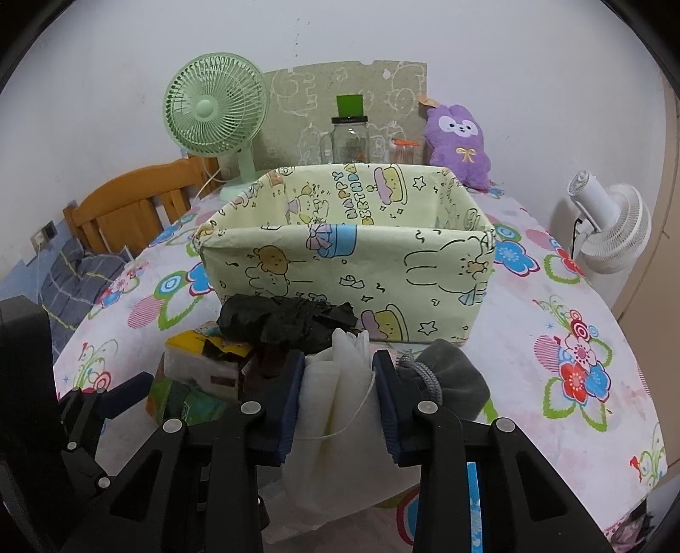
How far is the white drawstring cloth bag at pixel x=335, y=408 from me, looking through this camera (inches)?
3.9 in
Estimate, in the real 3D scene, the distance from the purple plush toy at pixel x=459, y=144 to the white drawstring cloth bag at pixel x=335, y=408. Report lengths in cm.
53.4 cm
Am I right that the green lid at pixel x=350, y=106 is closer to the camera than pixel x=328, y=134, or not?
yep
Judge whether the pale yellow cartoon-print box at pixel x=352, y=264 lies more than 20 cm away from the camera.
nope
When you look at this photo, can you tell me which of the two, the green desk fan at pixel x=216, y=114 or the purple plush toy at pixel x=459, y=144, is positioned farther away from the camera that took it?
the purple plush toy
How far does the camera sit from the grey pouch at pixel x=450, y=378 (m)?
0.130 m
